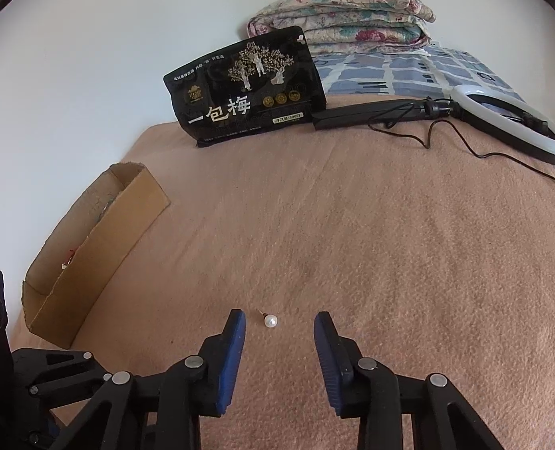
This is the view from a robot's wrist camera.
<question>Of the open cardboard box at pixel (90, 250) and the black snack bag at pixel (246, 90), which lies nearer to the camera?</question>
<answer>open cardboard box</answer>
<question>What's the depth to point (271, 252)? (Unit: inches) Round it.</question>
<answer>8</answer>
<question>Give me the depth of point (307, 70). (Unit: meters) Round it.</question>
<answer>0.29</answer>
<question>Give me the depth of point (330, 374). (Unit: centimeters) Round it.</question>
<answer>7</answer>
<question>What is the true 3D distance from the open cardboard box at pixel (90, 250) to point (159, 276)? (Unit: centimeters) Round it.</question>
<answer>9</answer>
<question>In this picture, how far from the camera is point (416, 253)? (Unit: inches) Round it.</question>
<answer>6</answer>
